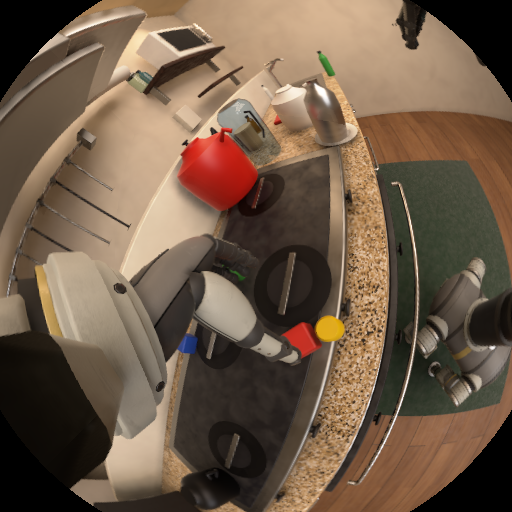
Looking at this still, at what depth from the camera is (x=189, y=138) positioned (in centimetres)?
111.3

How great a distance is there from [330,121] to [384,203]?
328 millimetres

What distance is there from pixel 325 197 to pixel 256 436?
1.980 ft

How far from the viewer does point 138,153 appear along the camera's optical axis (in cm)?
82.0

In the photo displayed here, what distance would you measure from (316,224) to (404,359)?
1.10 m

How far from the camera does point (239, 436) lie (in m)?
0.26

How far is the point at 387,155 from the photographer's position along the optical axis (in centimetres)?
131.1

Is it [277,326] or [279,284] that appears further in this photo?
[279,284]

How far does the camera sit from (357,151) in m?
0.46

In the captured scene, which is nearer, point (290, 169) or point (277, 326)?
point (277, 326)

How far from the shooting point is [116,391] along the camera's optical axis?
1.6 centimetres

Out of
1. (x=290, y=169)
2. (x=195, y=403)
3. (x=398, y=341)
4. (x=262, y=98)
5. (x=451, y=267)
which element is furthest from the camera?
(x=262, y=98)

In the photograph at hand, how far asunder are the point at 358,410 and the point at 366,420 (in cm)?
16.8

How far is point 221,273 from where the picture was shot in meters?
0.17

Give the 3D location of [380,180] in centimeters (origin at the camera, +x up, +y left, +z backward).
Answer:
(28.0, -46.2, -51.6)

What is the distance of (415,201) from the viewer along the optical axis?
1.01 metres

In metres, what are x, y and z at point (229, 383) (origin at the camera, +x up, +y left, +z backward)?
(-0.310, 0.064, -0.359)

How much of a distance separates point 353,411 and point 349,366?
100 mm

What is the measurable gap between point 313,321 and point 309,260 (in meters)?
0.13

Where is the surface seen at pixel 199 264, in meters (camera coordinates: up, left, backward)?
(-0.004, 0.027, -0.084)

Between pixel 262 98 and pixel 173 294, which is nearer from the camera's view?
pixel 173 294

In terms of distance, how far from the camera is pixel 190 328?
0.52 m

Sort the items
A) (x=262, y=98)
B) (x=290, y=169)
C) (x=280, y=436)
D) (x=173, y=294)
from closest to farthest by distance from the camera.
(x=173, y=294) → (x=280, y=436) → (x=290, y=169) → (x=262, y=98)
